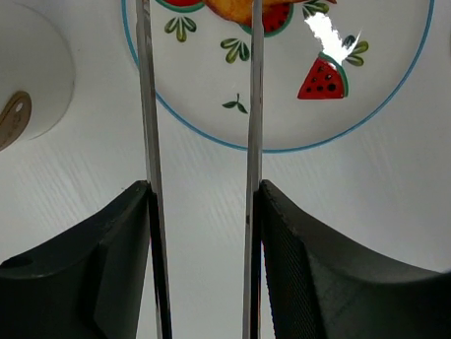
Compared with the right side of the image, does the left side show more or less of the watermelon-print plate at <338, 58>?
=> less
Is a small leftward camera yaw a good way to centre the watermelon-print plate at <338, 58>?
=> no
